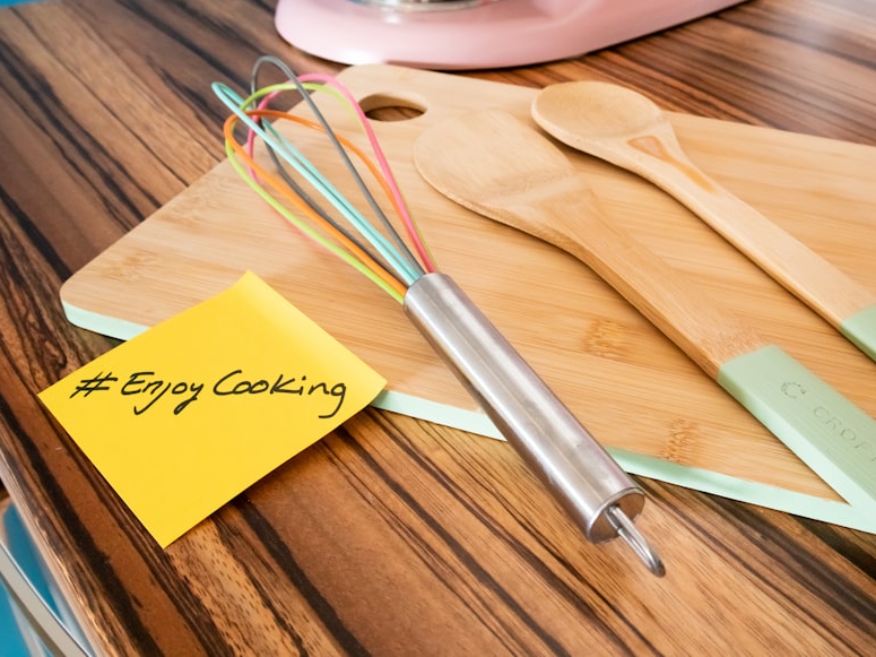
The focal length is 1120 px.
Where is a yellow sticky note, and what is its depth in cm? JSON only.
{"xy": [209, 402], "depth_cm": 32.1}
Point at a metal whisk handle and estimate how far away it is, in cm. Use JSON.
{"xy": [530, 415], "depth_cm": 28.7}
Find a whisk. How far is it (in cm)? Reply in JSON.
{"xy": [430, 301], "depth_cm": 31.5}
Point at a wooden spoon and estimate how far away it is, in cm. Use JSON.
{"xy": [740, 364], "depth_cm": 31.7}
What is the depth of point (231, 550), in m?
0.291
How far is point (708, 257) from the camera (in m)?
0.375
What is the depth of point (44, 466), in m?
0.309
